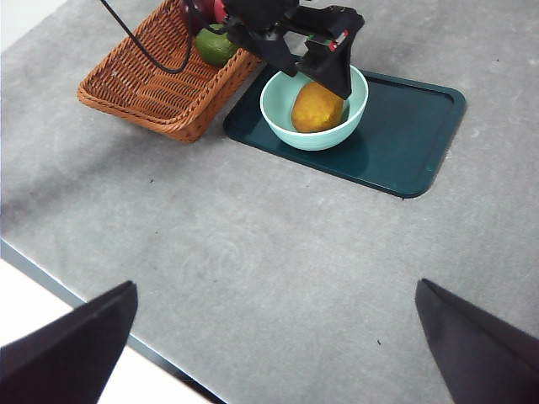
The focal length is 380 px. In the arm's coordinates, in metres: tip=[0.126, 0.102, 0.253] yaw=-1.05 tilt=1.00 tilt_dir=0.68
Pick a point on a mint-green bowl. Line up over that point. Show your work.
Mint-green bowl: pixel (281, 90)
Where the gripper would land: (344, 400)
Gap right in the picture ≈ -0.039 m
Gap up in the picture ≈ 0.321 m
Picture right, in the arm's axes = (cos(yaw), sin(yaw)) = (cos(-1.05), sin(-1.05)) = (0.498, -0.867)
Picture up, in the arm's axes = (-sin(yaw), cos(yaw)) = (0.867, 0.498)
Move = gap right × picture right + gap up × picture up = -0.039 × (0.498, -0.867) + 0.321 × (0.867, 0.498) = (0.259, 0.194) m
Goal = tip + move = (0.126, 0.102) + (0.259, 0.194) = (0.385, 0.296) m
Distance to move = √(0.259² + 0.194²) = 0.324 m
Lined up to begin with (within 0.02 m)? 0.324 ≥ 0.02, so no
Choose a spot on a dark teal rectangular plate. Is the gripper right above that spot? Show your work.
Dark teal rectangular plate: pixel (393, 153)
Where the gripper would land: (344, 400)
Gap right in the picture ≈ 0.079 m
Gap up in the picture ≈ 0.244 m
Picture right, in the arm's axes = (cos(yaw), sin(yaw)) = (cos(-1.05), sin(-1.05)) = (0.498, -0.867)
Picture up, in the arm's axes = (-sin(yaw), cos(yaw)) = (0.867, 0.498)
Move = gap right × picture right + gap up × picture up = 0.079 × (0.498, -0.867) + 0.244 × (0.867, 0.498) = (0.251, 0.053) m
Goal = tip + move = (0.126, 0.102) + (0.251, 0.053) = (0.377, 0.155) m
Distance to move = √(0.251² + 0.053²) = 0.257 m
Lined up (within 0.02 m)? 0.257 ≥ 0.02, so no
